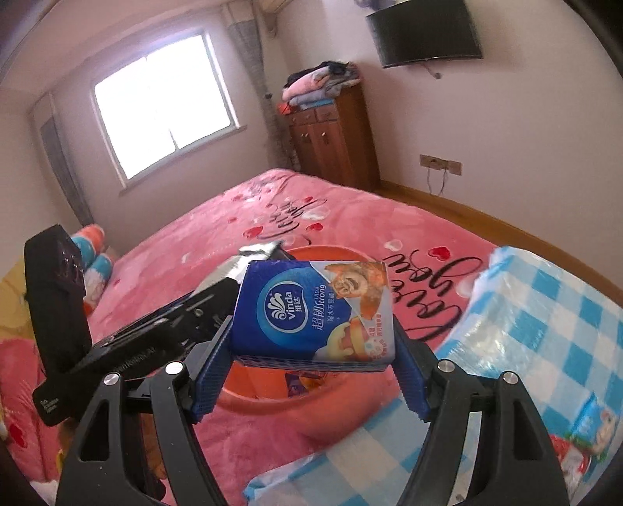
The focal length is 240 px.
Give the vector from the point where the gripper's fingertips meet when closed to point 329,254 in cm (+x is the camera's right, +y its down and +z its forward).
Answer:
(1.9, -4.1, 17.1)

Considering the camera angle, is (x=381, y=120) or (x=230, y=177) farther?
(x=230, y=177)

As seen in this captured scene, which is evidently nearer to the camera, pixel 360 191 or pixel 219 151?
pixel 360 191

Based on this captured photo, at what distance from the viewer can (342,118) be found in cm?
159.5

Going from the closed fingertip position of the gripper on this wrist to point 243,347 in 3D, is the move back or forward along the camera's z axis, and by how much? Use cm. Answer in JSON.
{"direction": "back", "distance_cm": 3.8}

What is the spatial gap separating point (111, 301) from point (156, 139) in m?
1.89

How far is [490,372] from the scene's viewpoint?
0.21m

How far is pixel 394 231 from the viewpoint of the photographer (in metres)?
0.66

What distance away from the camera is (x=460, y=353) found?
9.98 inches

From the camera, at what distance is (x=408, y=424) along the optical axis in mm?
211

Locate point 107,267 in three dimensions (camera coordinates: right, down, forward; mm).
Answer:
(-1349, 65, 1142)

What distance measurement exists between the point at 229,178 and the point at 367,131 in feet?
4.96

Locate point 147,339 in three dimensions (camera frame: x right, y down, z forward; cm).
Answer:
(-7.9, 3.9, 8.9)

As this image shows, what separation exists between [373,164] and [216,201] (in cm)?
131.8

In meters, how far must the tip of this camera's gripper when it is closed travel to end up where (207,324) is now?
0.07

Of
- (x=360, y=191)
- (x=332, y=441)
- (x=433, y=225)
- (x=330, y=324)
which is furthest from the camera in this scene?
(x=360, y=191)

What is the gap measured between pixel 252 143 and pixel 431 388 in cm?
273.2

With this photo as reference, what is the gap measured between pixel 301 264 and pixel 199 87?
2.82m

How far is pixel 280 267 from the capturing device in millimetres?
114

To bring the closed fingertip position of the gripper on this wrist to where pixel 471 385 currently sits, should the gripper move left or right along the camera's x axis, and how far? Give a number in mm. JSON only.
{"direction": "right", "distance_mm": 50}

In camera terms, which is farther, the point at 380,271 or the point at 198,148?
the point at 198,148

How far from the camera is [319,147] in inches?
79.64

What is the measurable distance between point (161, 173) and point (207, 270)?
1917 millimetres

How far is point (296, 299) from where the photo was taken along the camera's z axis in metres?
0.10

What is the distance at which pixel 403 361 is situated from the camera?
3.21 inches

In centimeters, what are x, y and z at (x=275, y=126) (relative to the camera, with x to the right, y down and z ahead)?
(-41.5, -143.6, 233.1)

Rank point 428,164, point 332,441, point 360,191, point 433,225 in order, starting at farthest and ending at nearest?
point 428,164
point 360,191
point 433,225
point 332,441
